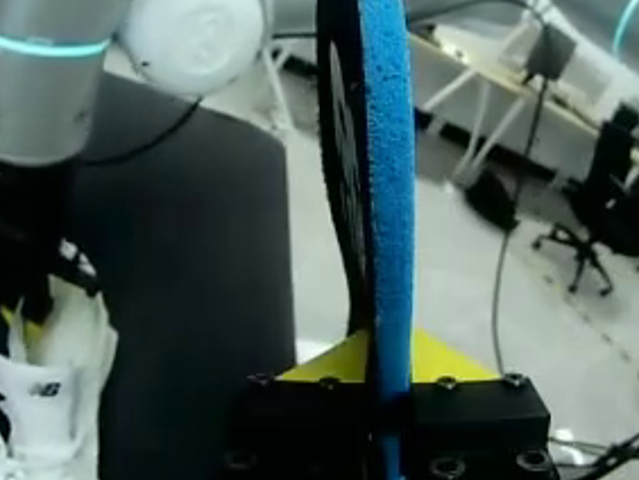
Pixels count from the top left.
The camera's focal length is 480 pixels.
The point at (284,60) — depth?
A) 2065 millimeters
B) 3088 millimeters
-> B
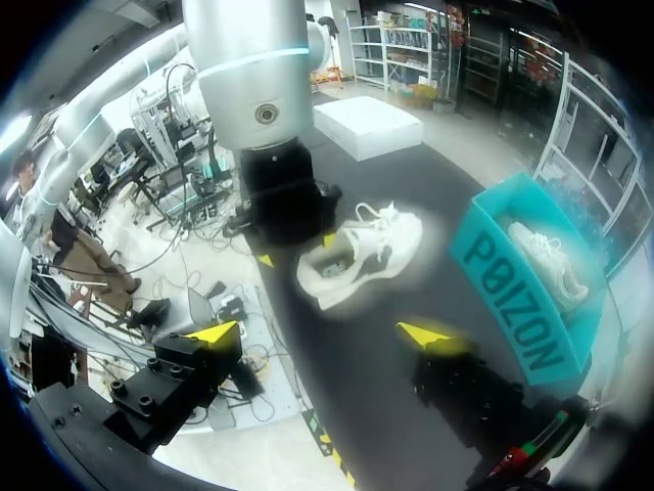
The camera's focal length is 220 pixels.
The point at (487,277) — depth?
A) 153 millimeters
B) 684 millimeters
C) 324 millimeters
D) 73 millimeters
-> C
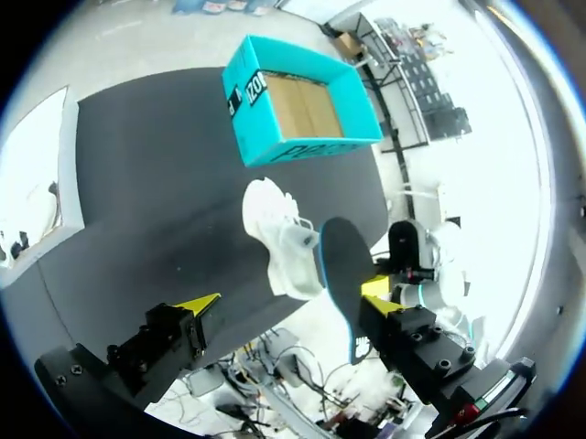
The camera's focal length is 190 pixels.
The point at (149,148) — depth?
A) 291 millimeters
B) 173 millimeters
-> A
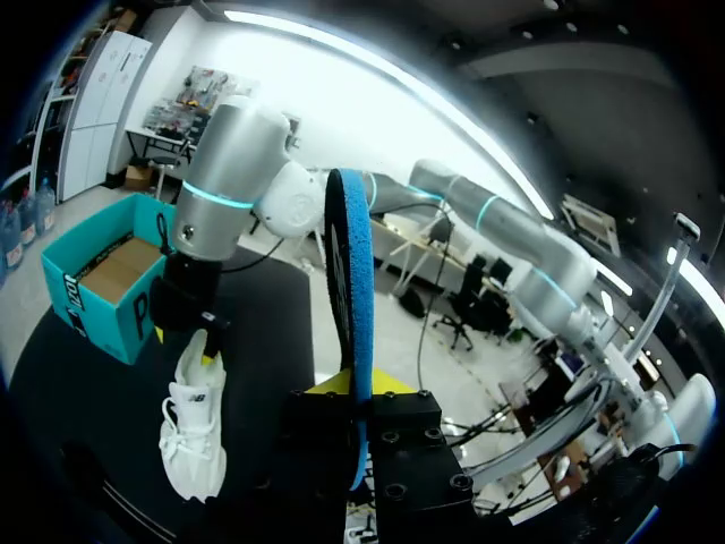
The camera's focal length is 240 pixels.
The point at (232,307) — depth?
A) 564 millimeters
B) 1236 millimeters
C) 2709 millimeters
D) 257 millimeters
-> A
